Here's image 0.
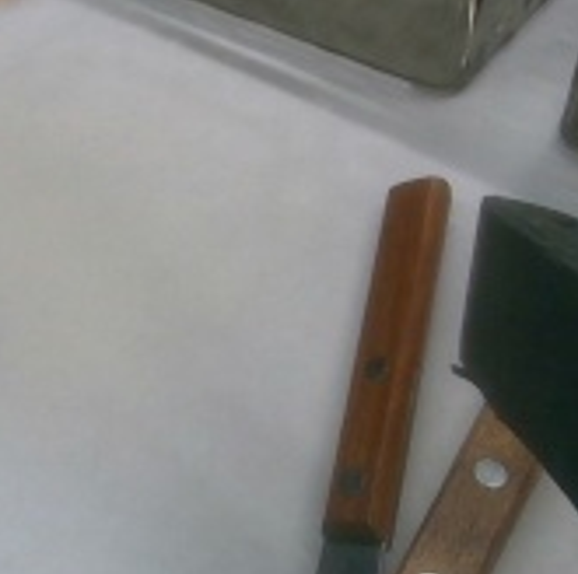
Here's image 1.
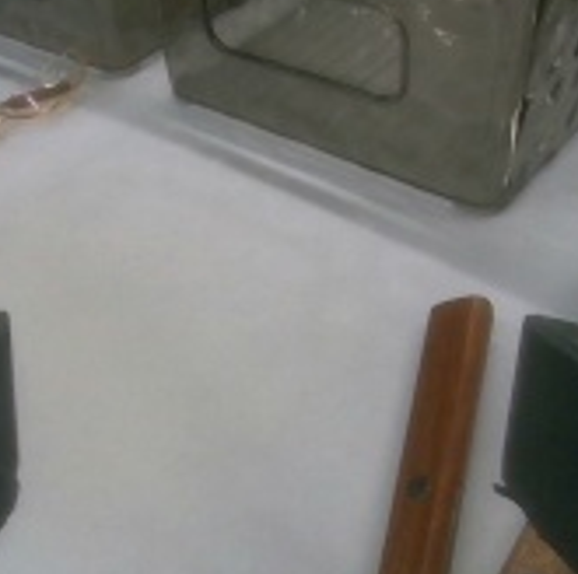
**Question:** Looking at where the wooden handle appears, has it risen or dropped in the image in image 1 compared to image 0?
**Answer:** dropped

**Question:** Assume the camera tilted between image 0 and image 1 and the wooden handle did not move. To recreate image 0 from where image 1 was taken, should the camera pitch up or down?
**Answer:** down

